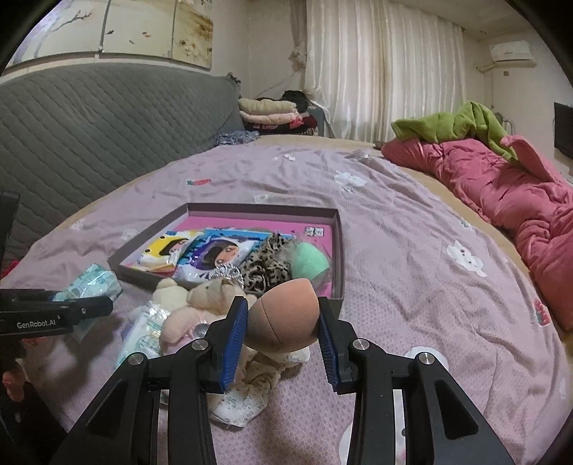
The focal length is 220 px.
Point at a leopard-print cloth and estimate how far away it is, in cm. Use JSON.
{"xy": [265, 270], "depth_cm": 22.2}
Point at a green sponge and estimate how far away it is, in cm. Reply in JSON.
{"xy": [309, 262], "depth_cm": 21.5}
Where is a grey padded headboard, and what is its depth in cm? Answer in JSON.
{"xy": [136, 105], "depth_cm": 63.7}
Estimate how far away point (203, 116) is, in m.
1.132
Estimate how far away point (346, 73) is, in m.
1.971
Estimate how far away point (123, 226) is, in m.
0.364
